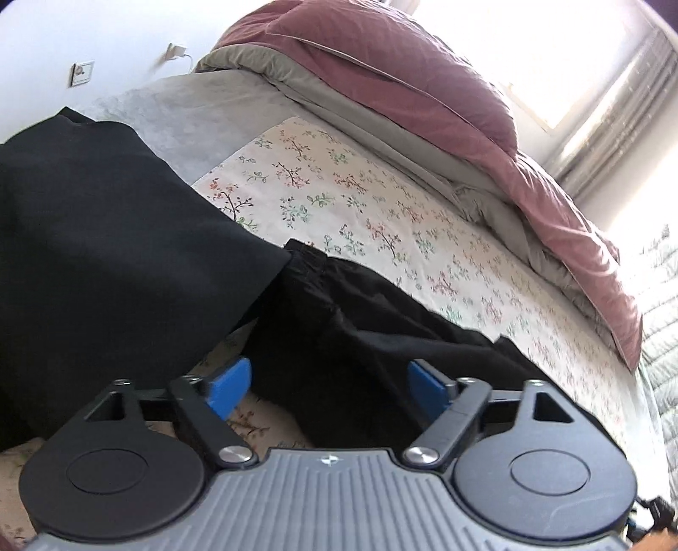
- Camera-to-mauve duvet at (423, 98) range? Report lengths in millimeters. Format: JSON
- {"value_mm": 592}
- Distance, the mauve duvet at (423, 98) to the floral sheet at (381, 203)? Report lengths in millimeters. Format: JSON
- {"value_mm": 343}
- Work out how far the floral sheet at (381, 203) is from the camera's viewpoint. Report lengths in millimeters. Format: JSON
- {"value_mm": 476}
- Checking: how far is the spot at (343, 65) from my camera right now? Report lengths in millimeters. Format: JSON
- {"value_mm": 587}
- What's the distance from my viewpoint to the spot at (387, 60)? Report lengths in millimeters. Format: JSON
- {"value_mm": 559}
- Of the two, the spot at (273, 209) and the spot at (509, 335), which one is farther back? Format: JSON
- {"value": "spot at (509, 335)"}
